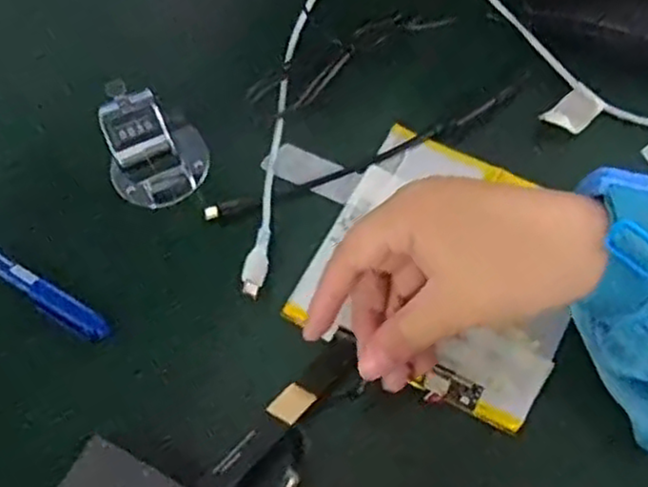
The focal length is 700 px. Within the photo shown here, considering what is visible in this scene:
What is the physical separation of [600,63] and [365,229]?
0.189 meters

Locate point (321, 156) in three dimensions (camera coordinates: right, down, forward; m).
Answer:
(-0.001, -0.048, 0.389)

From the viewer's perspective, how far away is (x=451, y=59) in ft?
1.317

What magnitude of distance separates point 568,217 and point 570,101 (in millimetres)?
146

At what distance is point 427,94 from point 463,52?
35mm

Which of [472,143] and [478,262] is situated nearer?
[478,262]

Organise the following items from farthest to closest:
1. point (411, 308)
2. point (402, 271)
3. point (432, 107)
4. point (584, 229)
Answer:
point (432, 107) → point (402, 271) → point (411, 308) → point (584, 229)

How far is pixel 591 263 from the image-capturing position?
0.843 feet

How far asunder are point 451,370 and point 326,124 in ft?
0.510

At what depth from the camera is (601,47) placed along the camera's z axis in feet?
1.236

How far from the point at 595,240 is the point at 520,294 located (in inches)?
1.41

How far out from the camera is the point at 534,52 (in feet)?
1.306

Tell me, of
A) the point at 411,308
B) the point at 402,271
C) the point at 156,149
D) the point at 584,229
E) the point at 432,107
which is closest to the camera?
the point at 584,229

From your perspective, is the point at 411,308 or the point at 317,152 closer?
the point at 411,308

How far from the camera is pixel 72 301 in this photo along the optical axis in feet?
1.192

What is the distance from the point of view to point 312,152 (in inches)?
15.39

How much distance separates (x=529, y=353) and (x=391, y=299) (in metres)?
0.075

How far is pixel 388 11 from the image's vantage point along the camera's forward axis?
40.9 cm

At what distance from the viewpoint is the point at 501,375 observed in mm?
327

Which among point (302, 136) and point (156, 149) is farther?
point (302, 136)

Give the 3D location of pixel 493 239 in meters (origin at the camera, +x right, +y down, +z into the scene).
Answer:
(0.067, -0.002, 0.271)

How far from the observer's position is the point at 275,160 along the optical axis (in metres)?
0.390

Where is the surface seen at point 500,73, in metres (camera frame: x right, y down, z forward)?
(0.101, -0.096, 0.394)
